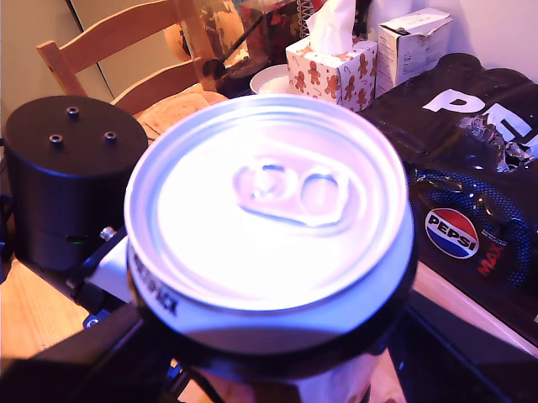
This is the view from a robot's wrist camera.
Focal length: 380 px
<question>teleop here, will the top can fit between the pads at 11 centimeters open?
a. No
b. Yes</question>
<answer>b.</answer>
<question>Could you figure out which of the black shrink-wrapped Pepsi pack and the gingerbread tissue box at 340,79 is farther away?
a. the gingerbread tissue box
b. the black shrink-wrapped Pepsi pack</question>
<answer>a.</answer>
